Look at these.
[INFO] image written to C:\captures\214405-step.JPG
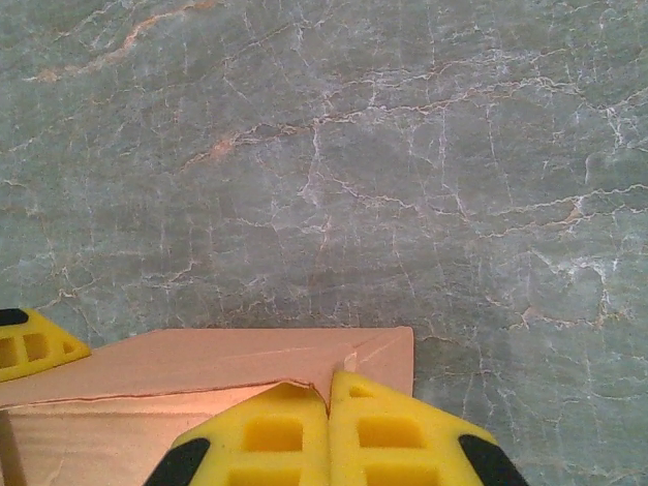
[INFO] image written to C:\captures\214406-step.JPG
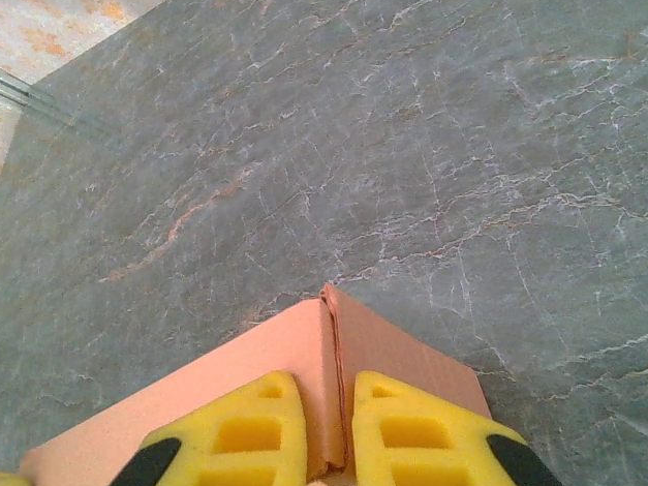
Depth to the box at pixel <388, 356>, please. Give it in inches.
Around 4.2 inches
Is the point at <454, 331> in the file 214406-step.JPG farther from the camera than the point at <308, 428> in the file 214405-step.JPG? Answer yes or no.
Yes
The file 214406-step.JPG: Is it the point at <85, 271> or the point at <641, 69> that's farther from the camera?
The point at <85, 271>
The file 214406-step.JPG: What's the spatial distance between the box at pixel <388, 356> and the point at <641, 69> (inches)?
Around 6.4 inches
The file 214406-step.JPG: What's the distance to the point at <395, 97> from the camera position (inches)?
Around 9.1 inches
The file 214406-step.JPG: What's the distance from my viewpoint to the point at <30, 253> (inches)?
Around 18.0 inches
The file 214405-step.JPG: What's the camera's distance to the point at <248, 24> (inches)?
Around 9.8 inches
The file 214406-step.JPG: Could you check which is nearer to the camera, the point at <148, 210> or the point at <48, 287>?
The point at <148, 210>
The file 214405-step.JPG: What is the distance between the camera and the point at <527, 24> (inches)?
Around 7.8 inches
